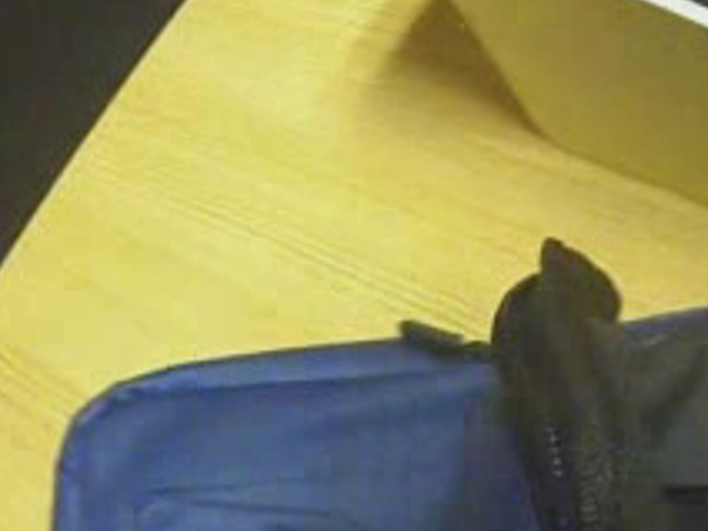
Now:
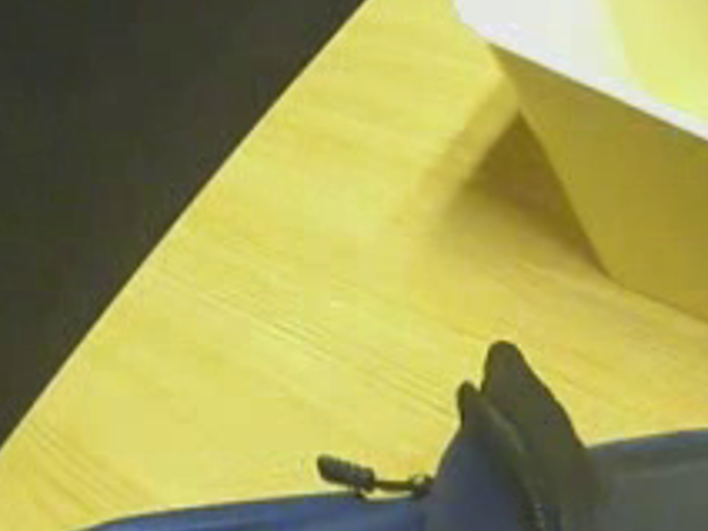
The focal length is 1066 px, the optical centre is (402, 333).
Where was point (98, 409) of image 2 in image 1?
[36, 313]
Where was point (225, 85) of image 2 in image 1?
out of view
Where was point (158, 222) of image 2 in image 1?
[79, 120]
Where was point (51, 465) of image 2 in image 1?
out of view
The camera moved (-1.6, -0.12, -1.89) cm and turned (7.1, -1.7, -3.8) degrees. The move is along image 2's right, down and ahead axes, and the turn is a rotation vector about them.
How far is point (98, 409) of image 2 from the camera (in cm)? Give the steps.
Match in image 1: (36, 313)
Lens distortion: too large to triangulate
Depth ~ 58.8 cm
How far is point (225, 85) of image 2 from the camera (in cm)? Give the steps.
Match in image 1: out of view, so can't triangulate
Depth ~ 60.9 cm
